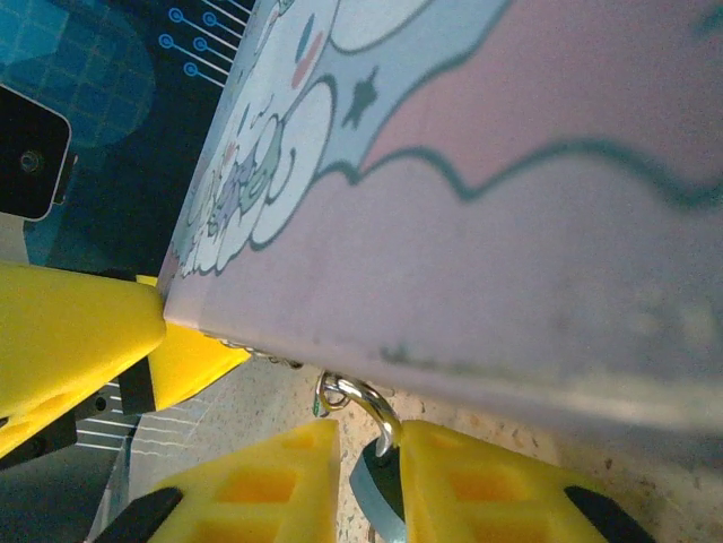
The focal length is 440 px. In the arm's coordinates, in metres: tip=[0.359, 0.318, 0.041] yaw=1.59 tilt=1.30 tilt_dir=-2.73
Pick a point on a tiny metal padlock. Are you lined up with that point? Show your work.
Tiny metal padlock: pixel (375, 480)
Spot straight below the gripper: (385, 443)
Gap right in the picture ≈ -0.009 m
Gap up in the picture ≈ -0.005 m
Picture right, in the arm's axes = (cos(yaw), sin(yaw)) = (cos(1.59), sin(1.59)) = (-0.019, 1.000)
Picture up, in the arm's axes = (-sin(yaw), cos(yaw)) = (-1.000, -0.019)
Move = gap right * picture right + gap up * picture up = -0.009 * (-0.019, 1.000) + (-0.005) * (-1.000, -0.019) = (0.005, -0.009) m
Target = tip + move = (0.359, 0.318) + (0.005, -0.009) = (0.364, 0.309) m
Distance to move = sqrt(0.005^2 + (-0.009)^2) = 0.010 m
Lined up (within 0.02 m)? 0.010 < 0.02, so yes
